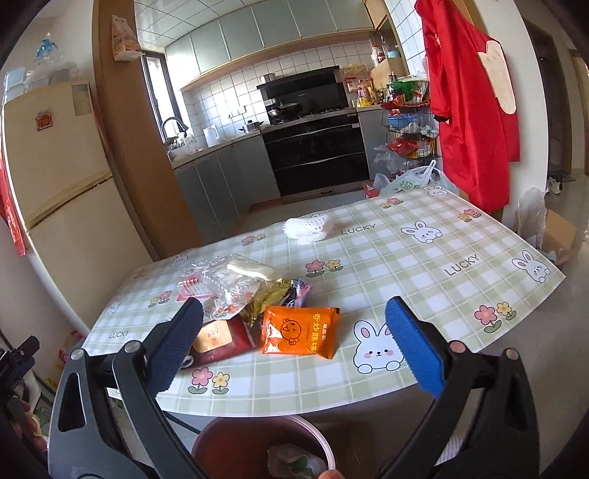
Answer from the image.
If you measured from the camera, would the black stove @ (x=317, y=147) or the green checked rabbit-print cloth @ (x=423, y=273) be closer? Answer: The green checked rabbit-print cloth is in front.
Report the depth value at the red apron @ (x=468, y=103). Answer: The red apron @ (x=468, y=103) sits about 0.483 meters away.
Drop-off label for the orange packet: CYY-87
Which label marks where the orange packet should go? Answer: The orange packet should go to the spot labelled CYY-87.
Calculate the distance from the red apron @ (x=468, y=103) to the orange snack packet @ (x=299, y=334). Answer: roughly 0.826 meters
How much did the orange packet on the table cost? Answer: I can't tell from the photo what the orange packet cost.
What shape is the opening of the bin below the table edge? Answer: The opening of the bin looks round.
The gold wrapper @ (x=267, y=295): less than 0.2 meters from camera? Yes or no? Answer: No.
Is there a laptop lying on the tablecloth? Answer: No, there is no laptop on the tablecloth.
